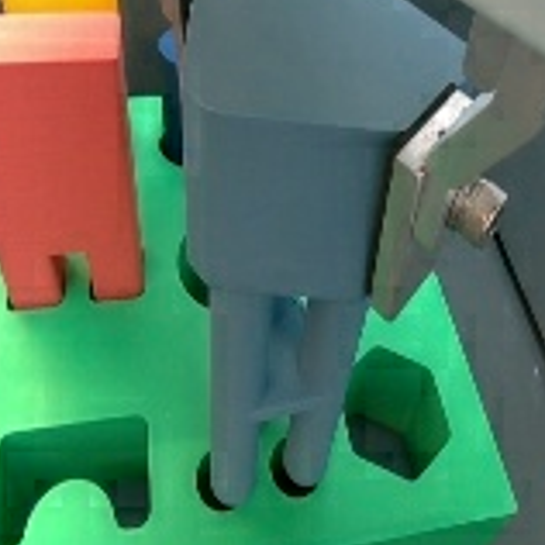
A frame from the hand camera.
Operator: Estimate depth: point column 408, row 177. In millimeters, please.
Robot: 109
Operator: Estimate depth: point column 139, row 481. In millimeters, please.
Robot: 266
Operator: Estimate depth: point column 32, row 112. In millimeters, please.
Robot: 200
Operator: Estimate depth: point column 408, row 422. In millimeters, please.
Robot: 287
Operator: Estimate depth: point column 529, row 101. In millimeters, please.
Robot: 91
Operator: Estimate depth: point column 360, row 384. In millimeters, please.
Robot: 279
